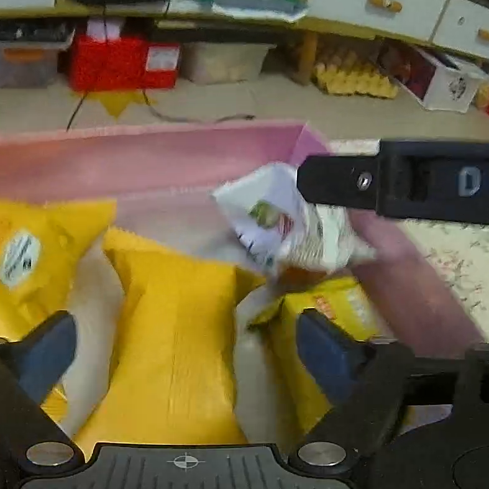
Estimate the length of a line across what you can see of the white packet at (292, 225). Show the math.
True size ≈ 6.1 cm
Endpoints: (253, 172), (326, 272)
Size in pixels = √((326 − 253)² + (272 − 172)²) = 124 px
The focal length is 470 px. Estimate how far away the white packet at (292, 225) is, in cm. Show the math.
Depth = focal length × true size / size in pixels = 470 × 6.1 / 124 = 23.1 cm
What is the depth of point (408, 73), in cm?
130.2
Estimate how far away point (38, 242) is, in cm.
17.3
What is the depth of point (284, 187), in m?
0.22
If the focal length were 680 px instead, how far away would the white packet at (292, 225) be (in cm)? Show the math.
Depth = focal length × true size / size in pixels = 680 × 6.1 / 124 = 33.5 cm
